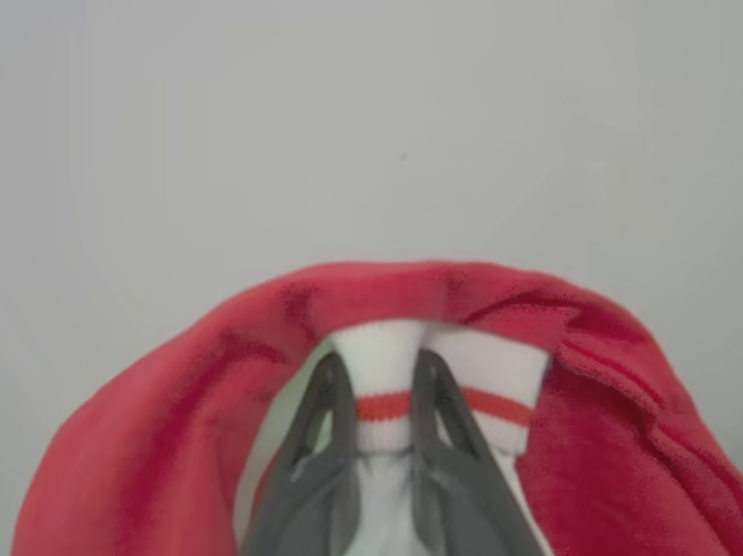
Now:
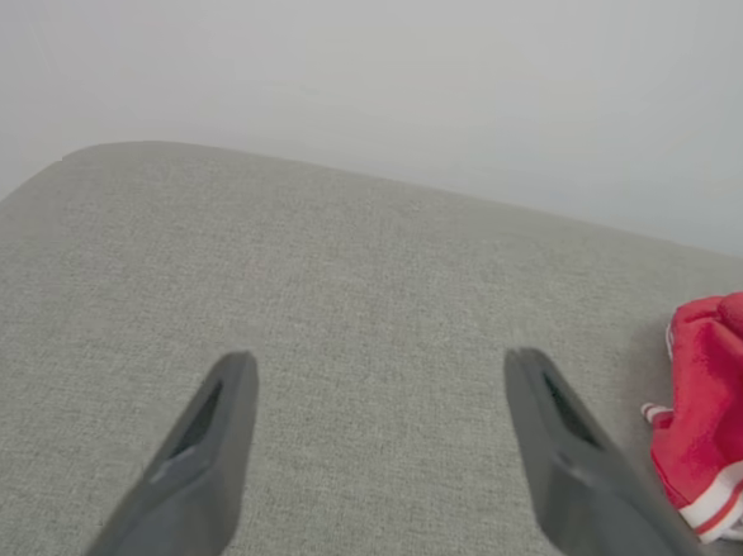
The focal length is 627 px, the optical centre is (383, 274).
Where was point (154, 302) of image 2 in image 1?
out of view
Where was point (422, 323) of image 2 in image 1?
out of view
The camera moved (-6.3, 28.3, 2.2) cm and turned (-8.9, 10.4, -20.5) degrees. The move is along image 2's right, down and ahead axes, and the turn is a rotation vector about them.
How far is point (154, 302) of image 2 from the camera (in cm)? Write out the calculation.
Match in image 1: out of view, so can't triangulate
Depth ≈ 34.3 cm
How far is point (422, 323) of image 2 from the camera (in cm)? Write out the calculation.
Match in image 1: out of view, so can't triangulate
Depth ≈ 35.6 cm
